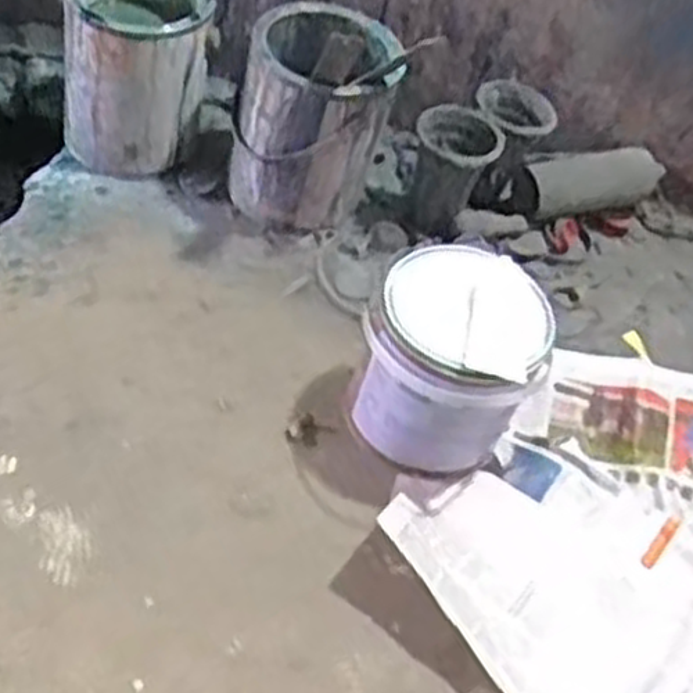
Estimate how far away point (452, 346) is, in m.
0.888
